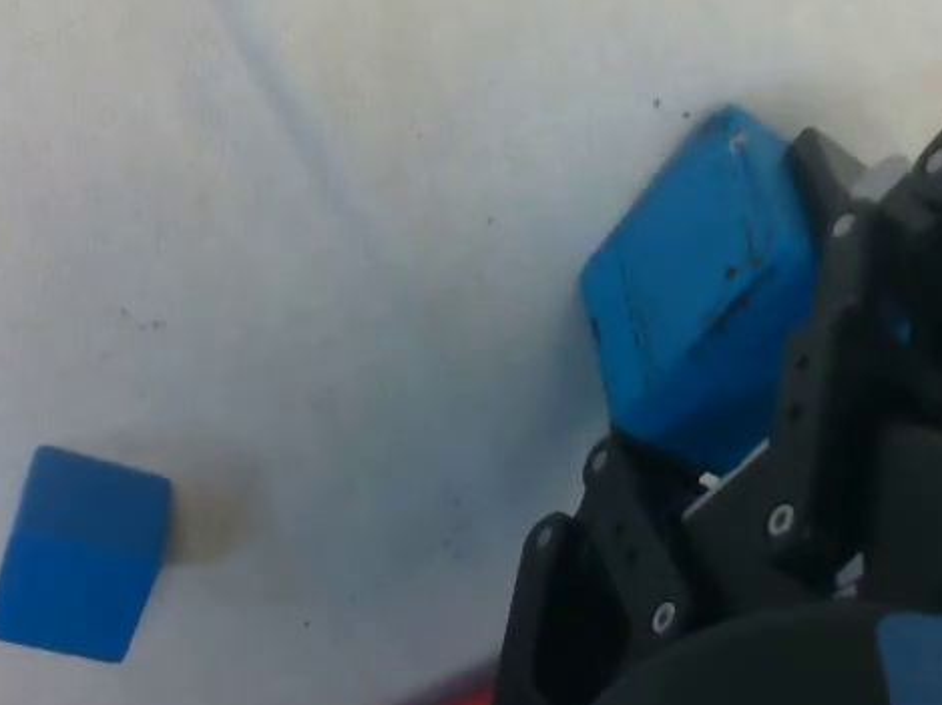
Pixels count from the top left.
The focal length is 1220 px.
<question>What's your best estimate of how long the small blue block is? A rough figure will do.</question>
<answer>4 cm or so.</answer>
